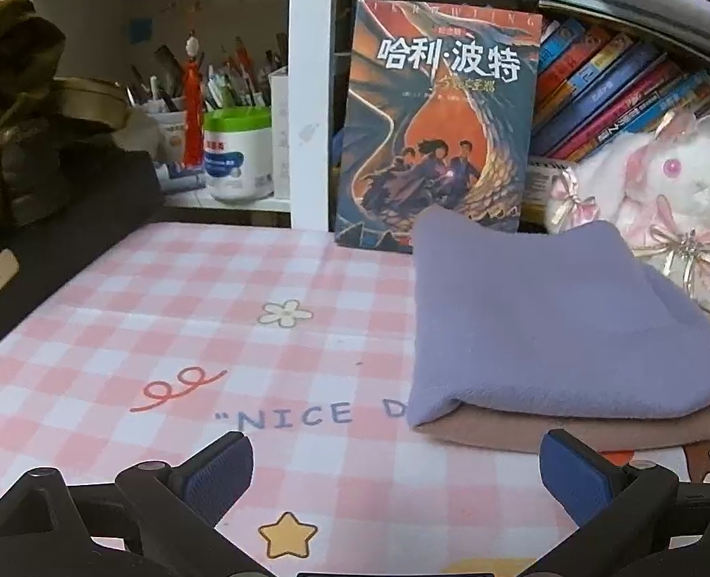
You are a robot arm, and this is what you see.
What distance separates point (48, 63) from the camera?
About 0.424 meters.
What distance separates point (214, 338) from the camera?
About 0.333 meters.
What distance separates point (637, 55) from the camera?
About 0.436 meters.
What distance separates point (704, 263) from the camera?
About 0.362 meters.
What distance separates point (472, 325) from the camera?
About 0.256 meters.
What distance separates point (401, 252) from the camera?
About 0.451 meters.
